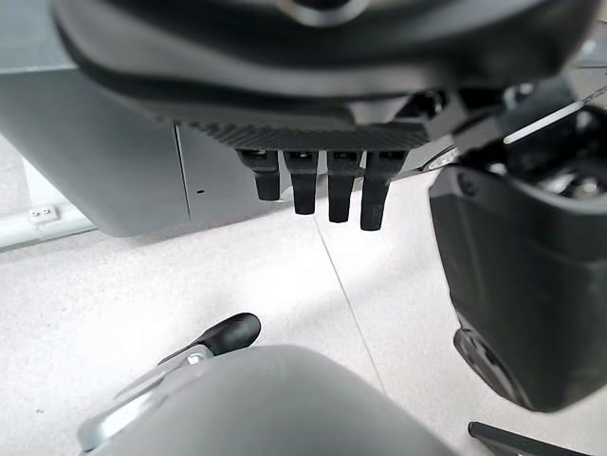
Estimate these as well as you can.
### Estimate how far the surface at (72, 261) lies from the surface at (176, 240) in the physical scene. (Unit: cm) Return JSON.
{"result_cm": 16.7}

### depth from camera for the surface at (72, 261)
(Unit: cm) Return JSON.
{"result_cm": 50.0}

### Does the surface at (176, 240) fall at a range of less than 30 cm from the camera? Return JSON.
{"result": false}

### What distance separates the surface at (164, 123) from the camera, in cm? Return JSON.
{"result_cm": 26.0}

### Work out whether the surface at (147, 319) or the surface at (336, 247) is the more distant one. Return JSON.
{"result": "surface at (336, 247)"}

### Depth check: which is nearer the camera, the surface at (370, 126) or the surface at (247, 370)? Return JSON.
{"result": "surface at (370, 126)"}

